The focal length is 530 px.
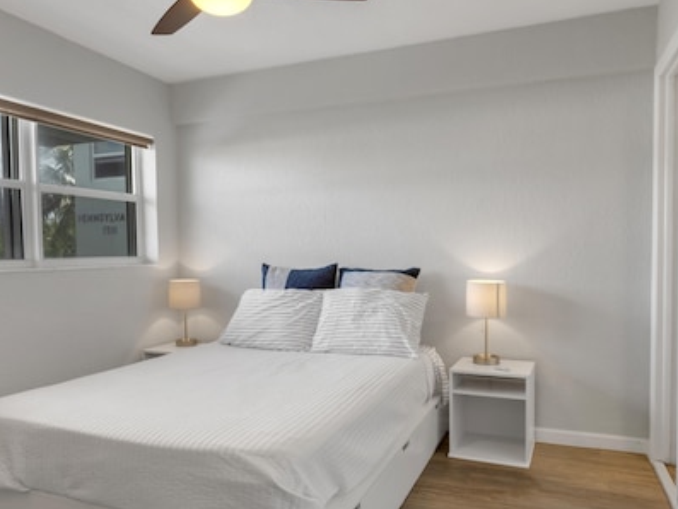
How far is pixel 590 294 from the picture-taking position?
320cm

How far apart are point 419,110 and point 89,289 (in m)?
2.47

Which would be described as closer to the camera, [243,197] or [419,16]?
[419,16]

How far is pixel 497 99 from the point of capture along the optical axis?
3397mm

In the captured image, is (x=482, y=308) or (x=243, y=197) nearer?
(x=482, y=308)

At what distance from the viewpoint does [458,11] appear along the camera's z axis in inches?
119

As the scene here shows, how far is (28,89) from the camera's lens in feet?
9.96

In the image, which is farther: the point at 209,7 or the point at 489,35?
the point at 489,35

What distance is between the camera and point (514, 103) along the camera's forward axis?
3.36 m

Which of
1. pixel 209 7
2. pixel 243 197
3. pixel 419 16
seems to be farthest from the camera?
pixel 243 197

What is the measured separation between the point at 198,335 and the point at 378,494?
250cm

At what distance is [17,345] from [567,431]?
329 centimetres

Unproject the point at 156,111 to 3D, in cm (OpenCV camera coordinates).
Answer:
(-140, -108, 406)

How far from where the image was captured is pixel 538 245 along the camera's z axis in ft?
10.8

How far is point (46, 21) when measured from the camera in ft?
9.98

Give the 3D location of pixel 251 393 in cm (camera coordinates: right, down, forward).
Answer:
(-37, 59, 223)

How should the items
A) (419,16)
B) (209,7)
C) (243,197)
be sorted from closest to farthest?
(209,7) < (419,16) < (243,197)

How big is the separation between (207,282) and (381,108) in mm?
1881

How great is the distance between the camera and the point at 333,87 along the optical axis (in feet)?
12.2

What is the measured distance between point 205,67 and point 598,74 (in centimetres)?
257

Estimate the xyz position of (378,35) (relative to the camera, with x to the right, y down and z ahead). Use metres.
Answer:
(0.24, -1.34, 3.32)

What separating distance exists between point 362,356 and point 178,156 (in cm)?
236

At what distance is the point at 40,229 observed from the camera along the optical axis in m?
3.21
